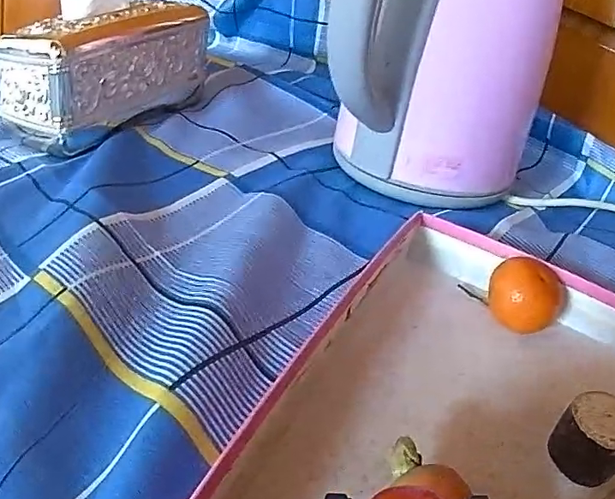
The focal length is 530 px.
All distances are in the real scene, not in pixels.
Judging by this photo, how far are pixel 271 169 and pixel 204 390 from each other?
0.217 metres

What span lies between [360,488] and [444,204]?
0.753 feet

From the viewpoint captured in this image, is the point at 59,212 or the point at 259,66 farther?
the point at 259,66

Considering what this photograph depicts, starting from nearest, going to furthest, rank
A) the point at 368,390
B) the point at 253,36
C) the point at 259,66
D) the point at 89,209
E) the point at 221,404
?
the point at 221,404 → the point at 368,390 → the point at 89,209 → the point at 259,66 → the point at 253,36

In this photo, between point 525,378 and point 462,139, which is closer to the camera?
point 525,378

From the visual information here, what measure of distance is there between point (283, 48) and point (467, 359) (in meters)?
0.520

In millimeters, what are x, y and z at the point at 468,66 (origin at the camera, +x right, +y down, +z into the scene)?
(94, -120, 309)

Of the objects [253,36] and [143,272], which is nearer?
[143,272]

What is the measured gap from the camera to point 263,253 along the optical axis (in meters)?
0.280

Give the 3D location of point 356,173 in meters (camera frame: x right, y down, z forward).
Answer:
(0.034, -0.055, 0.376)

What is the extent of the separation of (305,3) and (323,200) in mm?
371

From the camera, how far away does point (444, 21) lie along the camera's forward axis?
0.966 ft

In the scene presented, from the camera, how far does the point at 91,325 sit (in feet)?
0.737

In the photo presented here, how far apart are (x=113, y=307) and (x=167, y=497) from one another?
107 mm

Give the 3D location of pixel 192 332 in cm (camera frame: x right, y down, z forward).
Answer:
(-5.0, 3.4, 22.0)

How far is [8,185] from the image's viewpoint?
347mm

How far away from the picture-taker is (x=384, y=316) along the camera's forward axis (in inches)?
9.85

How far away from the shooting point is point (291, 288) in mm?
267

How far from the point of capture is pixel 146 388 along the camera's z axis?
198 mm

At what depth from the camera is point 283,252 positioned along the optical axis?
0.291 meters

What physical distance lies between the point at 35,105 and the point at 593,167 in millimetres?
496

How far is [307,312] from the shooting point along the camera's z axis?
0.256 metres

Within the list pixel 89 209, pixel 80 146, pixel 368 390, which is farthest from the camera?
pixel 80 146
